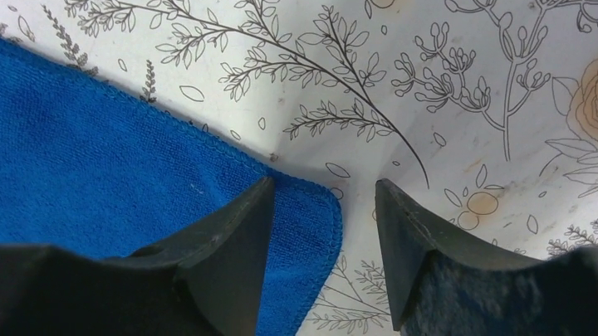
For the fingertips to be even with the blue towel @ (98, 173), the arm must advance 13 millimeters.
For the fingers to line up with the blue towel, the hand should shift 106 millimeters to the left.
